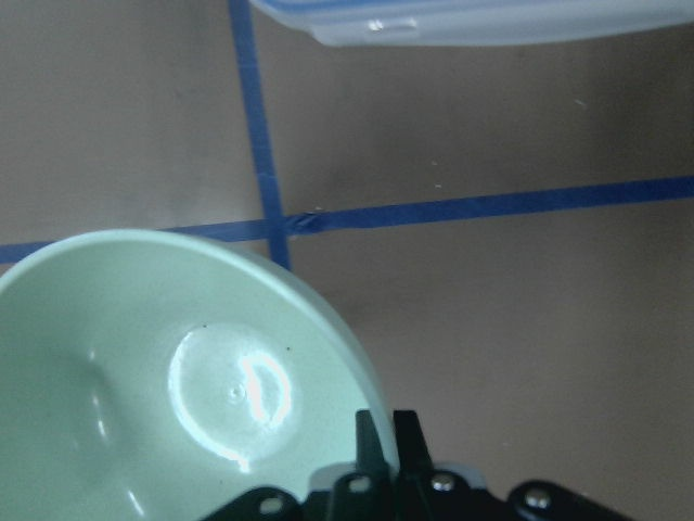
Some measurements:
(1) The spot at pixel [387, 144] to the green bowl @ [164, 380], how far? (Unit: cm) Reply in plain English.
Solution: ~14.3 centimeters
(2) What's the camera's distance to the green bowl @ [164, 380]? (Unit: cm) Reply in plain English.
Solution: Looks like 21.1 centimeters.
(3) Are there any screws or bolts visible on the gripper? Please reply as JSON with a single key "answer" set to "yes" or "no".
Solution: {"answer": "yes"}
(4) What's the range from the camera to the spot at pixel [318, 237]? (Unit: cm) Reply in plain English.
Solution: I'd estimate 24.8 centimeters.
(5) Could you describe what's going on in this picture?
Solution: A dark gripper reaches in from the bottom edge, its fingers at the rim of a pale green, rounded vessel. The surface below is brownish grey and marked with crossing strips of blue tape. Part of a translucent item with a blue area shows at the top.
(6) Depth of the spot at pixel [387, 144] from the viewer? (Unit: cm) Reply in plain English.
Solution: About 23.5 centimeters from the camera.
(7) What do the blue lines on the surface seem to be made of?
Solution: They seem to be made of adhesive tape.
